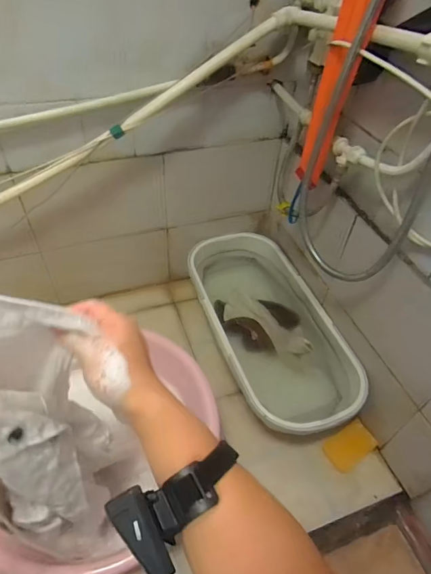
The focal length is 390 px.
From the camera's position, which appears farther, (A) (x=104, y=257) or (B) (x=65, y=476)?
(A) (x=104, y=257)

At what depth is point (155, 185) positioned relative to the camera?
0.878m

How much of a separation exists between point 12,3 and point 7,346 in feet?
1.760

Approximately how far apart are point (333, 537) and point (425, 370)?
0.406 m

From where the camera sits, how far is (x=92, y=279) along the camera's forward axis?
41.55 inches

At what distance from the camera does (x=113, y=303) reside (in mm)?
1103

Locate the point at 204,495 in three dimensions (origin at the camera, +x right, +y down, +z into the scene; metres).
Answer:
(-0.009, 0.164, 0.303)

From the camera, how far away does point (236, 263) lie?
1.013 m

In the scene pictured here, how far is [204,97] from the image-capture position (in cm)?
75.8

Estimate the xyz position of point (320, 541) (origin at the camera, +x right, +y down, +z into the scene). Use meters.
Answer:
(0.210, 0.508, 0.771)

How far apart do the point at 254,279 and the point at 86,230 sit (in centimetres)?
43.9

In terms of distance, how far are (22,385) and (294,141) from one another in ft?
2.243

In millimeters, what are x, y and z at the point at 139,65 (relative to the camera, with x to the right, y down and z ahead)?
(-133, -389, 680)

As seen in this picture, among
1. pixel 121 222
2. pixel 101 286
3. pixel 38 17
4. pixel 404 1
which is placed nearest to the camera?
pixel 404 1

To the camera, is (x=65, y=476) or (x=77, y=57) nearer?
(x=65, y=476)

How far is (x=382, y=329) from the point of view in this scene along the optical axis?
2.360 feet

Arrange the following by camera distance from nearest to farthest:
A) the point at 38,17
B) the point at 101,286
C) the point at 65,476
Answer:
the point at 65,476 < the point at 38,17 < the point at 101,286

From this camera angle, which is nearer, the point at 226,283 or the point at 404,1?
the point at 404,1

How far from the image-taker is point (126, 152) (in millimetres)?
791

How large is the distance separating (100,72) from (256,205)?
1.550 feet

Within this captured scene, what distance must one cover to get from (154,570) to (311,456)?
0.530 meters

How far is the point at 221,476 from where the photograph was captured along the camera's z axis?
31.4 cm

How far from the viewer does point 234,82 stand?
756mm
